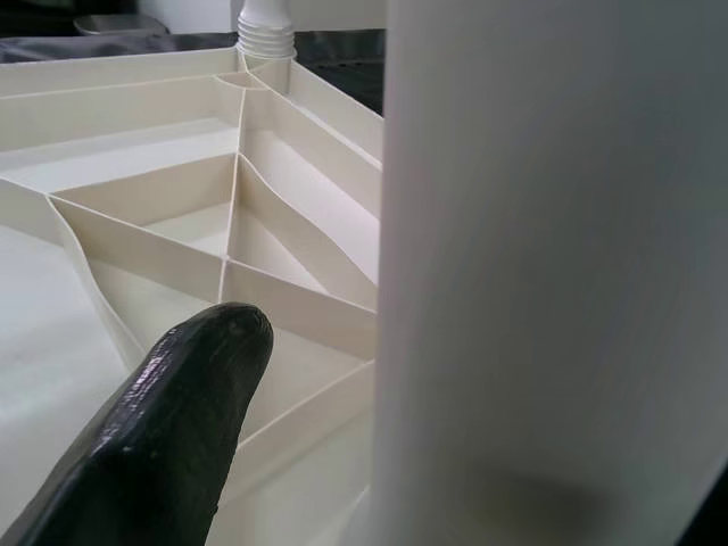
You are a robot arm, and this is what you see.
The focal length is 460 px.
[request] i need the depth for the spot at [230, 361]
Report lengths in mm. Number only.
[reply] 76
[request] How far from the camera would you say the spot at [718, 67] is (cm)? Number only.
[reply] 3.6
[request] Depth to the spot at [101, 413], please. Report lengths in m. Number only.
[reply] 0.063
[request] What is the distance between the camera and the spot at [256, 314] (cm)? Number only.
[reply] 9.3
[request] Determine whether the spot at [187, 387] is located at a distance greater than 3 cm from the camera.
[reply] yes
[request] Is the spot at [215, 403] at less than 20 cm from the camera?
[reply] yes
